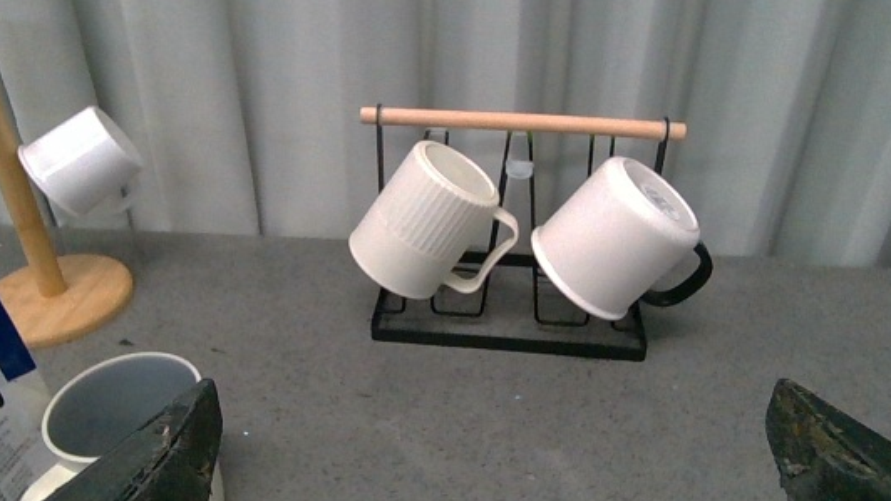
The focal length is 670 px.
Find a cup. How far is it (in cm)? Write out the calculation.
Pixel: (437, 201)
Edge pixels: (392, 292), (482, 171)
Span in the image = √((482 - 392)² + (292 - 171)²) = 151 px
Physical span ≈ 11.4 cm
Distance from the camera = focal length × physical span / span in the image = 670 × 11.4 / 151 = 50.6 cm
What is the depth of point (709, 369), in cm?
52.7
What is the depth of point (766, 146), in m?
0.627
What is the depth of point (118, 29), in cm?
60.8
